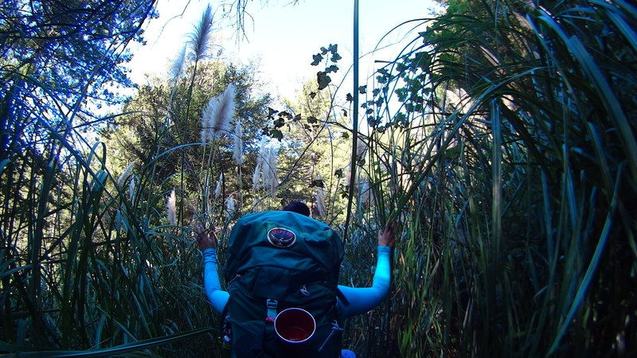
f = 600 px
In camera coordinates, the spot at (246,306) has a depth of 147 cm.
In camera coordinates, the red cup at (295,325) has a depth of 142 cm.
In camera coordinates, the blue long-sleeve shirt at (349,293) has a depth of 163 cm.
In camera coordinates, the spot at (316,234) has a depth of 156 cm.
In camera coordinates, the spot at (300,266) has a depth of 148 cm.
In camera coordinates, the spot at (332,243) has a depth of 156 cm.
